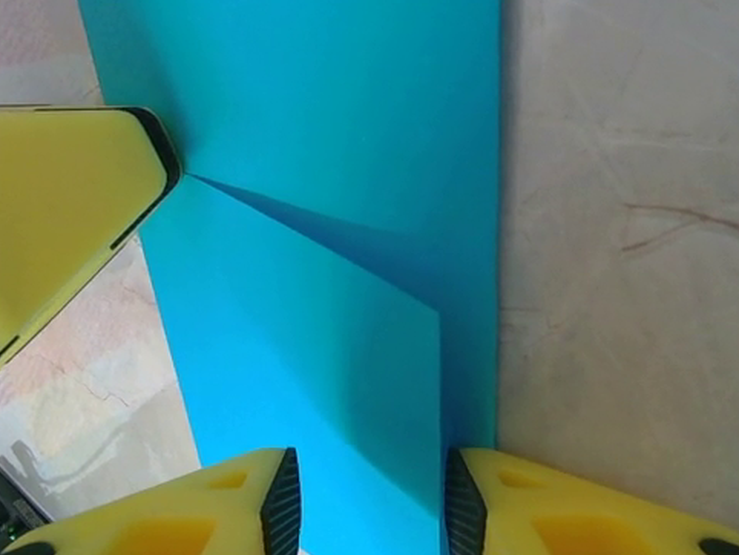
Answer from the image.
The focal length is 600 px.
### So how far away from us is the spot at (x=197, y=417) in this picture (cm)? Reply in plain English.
From where the picture was taken, the spot at (x=197, y=417) is about 15.9cm away.

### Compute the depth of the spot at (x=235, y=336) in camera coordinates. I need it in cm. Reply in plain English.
The spot at (x=235, y=336) has a depth from the camera of 12.7cm.

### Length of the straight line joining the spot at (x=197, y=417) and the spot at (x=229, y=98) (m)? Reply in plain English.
Between the spot at (x=197, y=417) and the spot at (x=229, y=98), the distance is 0.093m.

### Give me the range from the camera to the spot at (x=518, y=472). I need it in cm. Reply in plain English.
Relative to the camera, the spot at (x=518, y=472) sits at a depth of 8.0cm.

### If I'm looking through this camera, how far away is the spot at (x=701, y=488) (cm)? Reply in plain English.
Relative to the camera, the spot at (x=701, y=488) sits at a depth of 7.2cm.

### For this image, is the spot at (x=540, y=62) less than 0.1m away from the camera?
Yes

